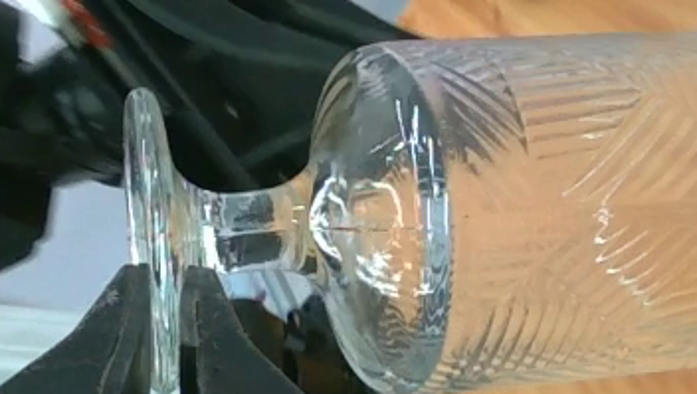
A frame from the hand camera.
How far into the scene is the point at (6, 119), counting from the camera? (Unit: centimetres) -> Approximately 30.5 centimeters.
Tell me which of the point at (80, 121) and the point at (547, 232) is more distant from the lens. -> Probably the point at (80, 121).
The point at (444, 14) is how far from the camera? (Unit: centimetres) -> The depth is 74.9 centimeters.
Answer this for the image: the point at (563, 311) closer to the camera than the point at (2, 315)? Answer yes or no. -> Yes
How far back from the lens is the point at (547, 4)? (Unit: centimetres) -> Looks like 66.4 centimeters.
